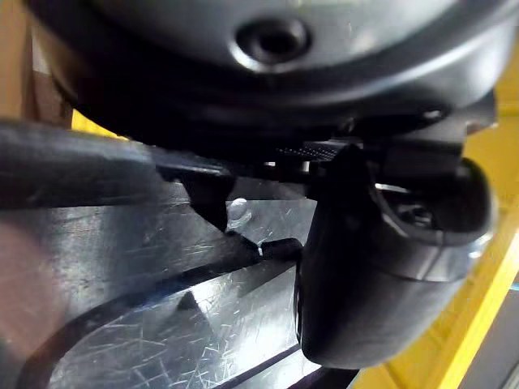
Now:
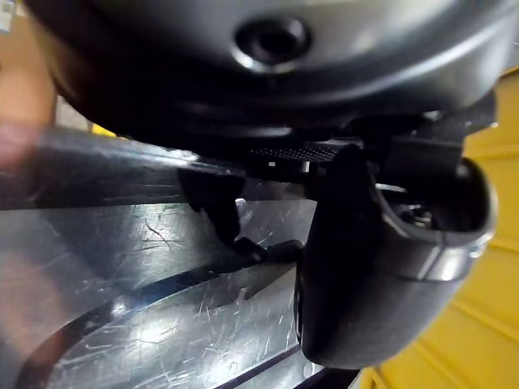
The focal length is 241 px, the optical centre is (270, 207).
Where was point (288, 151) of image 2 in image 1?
on the gripper
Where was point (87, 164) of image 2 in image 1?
on the gripper
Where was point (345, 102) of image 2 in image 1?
on the gripper
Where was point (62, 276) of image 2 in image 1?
moved
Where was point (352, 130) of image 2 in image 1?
on the gripper
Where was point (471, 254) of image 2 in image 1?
on the gripper
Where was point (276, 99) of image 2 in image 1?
on the gripper
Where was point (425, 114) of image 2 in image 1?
on the gripper
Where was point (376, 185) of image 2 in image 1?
on the gripper
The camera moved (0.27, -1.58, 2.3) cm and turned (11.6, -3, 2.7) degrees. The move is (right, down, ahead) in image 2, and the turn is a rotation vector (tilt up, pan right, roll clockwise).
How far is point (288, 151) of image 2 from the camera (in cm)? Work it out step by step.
Match in image 1: it moves with the camera, so can't triangulate
Depth ≈ 9.3 cm
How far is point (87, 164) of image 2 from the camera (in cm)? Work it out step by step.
Match in image 1: it moves with the camera, so can't triangulate
Depth ≈ 8.1 cm
